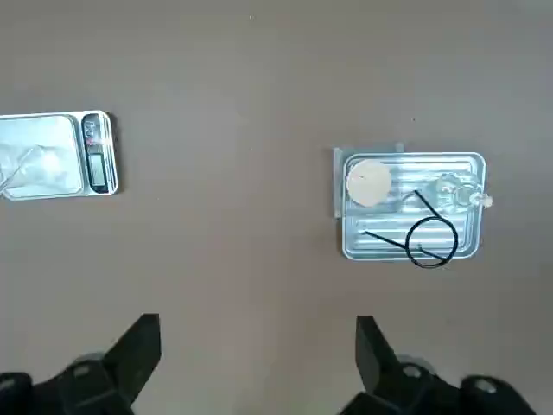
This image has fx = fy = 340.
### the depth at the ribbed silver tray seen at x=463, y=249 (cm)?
63.5 centimeters

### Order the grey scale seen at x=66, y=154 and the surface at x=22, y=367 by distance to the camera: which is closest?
the grey scale seen at x=66, y=154

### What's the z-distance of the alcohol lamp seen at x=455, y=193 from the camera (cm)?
61.8 centimeters

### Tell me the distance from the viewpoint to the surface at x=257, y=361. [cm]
68.1 centimeters

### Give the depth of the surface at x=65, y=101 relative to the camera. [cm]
59.1 centimeters

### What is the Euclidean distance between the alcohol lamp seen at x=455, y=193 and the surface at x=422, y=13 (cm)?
31.9 centimeters

